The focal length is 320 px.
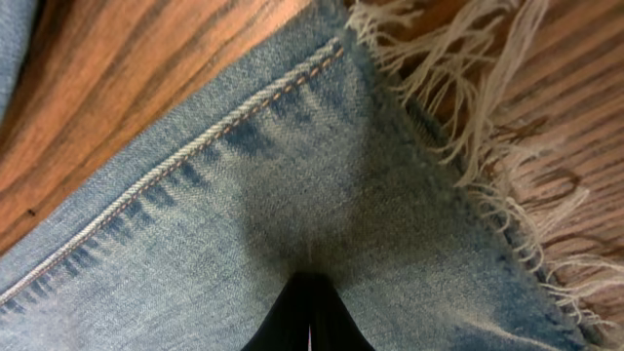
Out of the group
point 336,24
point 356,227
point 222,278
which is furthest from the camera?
point 222,278

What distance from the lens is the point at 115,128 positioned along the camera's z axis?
8.3 cm

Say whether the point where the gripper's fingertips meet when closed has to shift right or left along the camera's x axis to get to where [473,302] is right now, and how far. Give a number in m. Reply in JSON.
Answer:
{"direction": "right", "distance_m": 0.045}

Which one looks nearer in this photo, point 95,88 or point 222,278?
point 95,88

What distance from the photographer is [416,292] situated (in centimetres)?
8.8

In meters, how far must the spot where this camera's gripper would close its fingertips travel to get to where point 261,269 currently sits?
0.015

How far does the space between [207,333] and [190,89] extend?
9.3cm

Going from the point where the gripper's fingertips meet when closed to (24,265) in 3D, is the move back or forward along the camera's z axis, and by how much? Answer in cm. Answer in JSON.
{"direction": "forward", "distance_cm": 2.9}

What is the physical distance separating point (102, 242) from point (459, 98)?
0.115m

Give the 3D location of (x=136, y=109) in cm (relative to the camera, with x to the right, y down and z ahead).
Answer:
(-4.3, -1.6, 7.8)

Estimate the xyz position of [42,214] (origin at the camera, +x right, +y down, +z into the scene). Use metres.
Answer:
(-0.091, 0.014, 0.107)

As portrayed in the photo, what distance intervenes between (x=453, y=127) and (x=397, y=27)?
2.3 centimetres

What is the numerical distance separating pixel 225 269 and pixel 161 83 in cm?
5.8

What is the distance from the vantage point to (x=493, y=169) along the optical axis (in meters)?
0.068

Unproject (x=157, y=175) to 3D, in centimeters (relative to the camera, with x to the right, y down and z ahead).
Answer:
(-4.2, 0.0, 8.7)

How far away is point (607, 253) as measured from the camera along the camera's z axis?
0.235ft

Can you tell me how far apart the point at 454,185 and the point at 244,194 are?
0.169ft

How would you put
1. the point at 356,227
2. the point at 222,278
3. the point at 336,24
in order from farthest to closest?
the point at 222,278 → the point at 356,227 → the point at 336,24

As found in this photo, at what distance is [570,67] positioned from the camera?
5.6cm

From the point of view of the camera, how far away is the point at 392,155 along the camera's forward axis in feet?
0.231

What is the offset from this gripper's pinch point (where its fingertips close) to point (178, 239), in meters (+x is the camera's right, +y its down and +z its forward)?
(-0.040, -0.015, 0.002)

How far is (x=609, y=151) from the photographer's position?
61 mm

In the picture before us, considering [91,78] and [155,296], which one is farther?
[155,296]

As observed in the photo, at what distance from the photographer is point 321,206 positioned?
0.264 feet

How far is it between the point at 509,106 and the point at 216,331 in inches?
4.61

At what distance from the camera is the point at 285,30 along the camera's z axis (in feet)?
0.206
